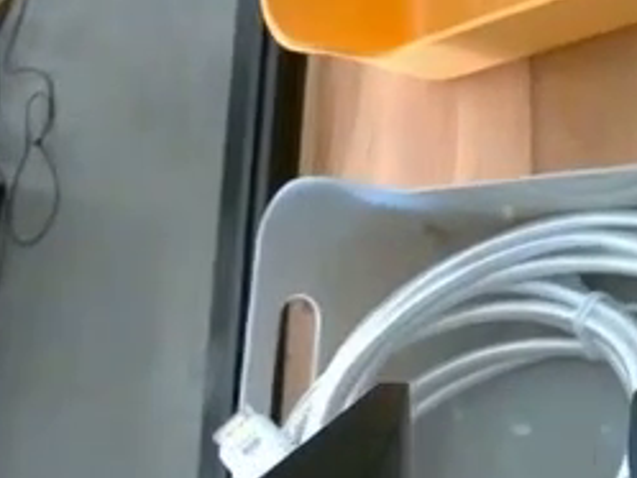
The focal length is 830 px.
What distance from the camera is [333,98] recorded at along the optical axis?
0.420 m

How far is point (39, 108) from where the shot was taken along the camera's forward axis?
115.58 inches

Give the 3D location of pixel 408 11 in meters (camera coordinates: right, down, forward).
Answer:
(0.041, -0.101, 0.373)

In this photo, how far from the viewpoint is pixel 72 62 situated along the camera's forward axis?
9.334 ft

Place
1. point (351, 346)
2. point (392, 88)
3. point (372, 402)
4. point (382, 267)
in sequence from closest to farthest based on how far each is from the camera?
1. point (372, 402)
2. point (351, 346)
3. point (382, 267)
4. point (392, 88)

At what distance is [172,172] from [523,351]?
2.079 metres

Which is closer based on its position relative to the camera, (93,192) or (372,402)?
(372,402)

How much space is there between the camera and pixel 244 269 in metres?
0.425

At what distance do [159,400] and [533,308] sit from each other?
1.943m

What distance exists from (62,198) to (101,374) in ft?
2.095

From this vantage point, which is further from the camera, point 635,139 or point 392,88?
point 392,88

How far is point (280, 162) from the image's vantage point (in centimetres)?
42.8

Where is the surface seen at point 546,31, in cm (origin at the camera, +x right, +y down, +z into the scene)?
(8.1, -7.3, 28.8)

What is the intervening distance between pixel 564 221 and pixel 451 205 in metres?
0.042

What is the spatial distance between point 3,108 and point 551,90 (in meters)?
3.080

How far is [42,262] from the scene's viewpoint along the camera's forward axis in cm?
271.2

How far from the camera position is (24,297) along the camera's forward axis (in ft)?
9.009

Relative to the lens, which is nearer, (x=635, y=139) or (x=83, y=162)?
(x=635, y=139)

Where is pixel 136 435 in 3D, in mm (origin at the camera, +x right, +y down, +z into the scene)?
(-451, 502, 2170)

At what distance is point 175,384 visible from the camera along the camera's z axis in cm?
210.1

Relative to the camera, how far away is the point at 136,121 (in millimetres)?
2494

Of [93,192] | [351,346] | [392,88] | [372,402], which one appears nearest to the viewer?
[372,402]

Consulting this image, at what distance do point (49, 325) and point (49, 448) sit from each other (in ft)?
1.208
